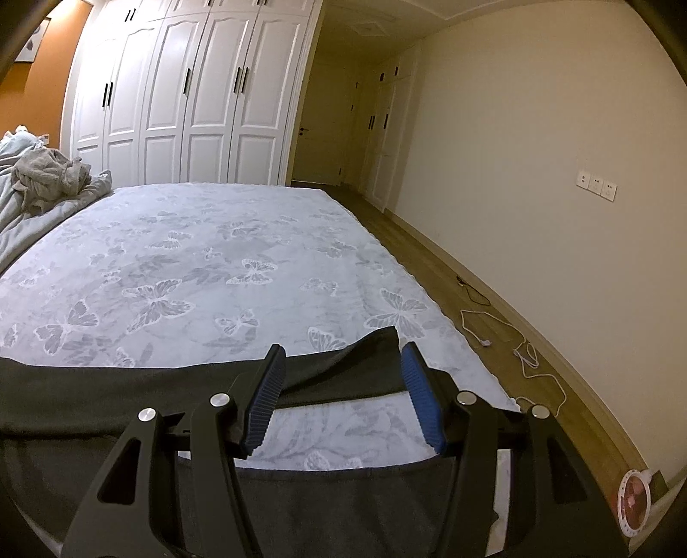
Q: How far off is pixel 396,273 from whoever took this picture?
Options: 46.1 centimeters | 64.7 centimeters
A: 64.7 centimeters
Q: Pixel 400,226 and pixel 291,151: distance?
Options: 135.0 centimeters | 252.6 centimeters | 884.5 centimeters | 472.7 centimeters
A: 135.0 centimeters
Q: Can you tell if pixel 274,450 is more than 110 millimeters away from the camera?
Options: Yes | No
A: Yes
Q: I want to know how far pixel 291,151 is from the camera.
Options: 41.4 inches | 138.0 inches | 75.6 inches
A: 75.6 inches
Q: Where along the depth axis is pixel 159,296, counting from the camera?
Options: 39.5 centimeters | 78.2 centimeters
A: 39.5 centimeters
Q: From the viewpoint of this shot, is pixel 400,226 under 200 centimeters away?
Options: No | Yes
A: No
